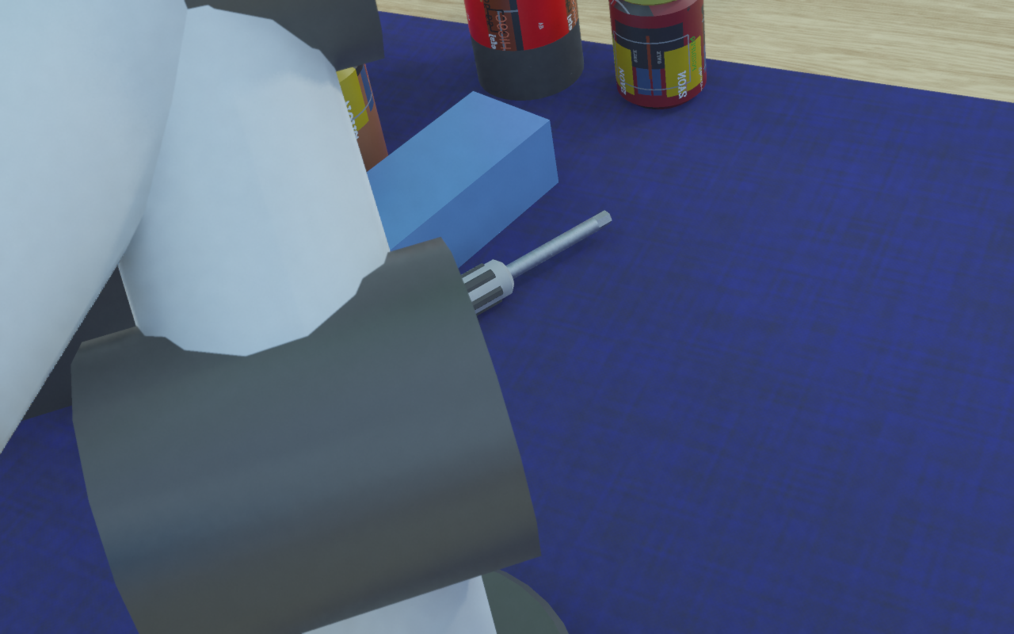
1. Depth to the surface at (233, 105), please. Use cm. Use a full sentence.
The distance between the lens and the surface at (233, 105) is 37.1 cm.
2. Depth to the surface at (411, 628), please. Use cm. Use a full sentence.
The distance between the lens and the surface at (411, 628) is 42.1 cm.
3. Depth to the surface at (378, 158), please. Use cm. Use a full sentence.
The distance between the lens and the surface at (378, 158) is 81.5 cm.
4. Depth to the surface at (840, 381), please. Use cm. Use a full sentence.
The distance between the lens and the surface at (840, 381) is 65.2 cm.
